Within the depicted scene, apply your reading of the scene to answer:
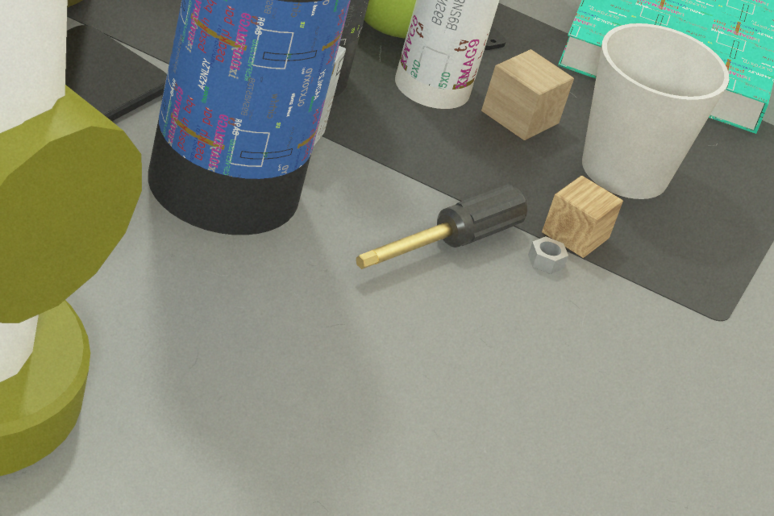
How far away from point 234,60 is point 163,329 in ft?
0.48

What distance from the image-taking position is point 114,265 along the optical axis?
1138 millimetres

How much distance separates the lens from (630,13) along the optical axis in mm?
1426

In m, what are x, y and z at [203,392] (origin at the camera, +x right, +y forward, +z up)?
(-0.093, 1.076, -0.068)

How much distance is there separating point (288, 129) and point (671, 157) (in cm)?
26.1

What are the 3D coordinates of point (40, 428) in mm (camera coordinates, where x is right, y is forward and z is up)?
(-162, 991, -80)

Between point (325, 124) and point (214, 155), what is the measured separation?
0.14 meters

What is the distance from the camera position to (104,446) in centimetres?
103.0

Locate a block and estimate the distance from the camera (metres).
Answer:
[582,216], 1.226 metres

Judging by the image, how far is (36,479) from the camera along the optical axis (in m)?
1.00

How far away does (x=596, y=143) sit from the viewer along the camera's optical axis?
1289mm

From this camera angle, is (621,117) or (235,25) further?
(621,117)

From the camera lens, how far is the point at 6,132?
89.4cm

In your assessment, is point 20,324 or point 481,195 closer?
point 20,324

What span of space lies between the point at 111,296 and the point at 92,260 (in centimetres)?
15.5

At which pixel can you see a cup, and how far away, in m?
(643, 118), 1.253 m

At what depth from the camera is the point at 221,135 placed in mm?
1141

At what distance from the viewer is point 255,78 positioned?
1.12m

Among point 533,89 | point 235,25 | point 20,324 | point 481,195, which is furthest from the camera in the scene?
point 533,89
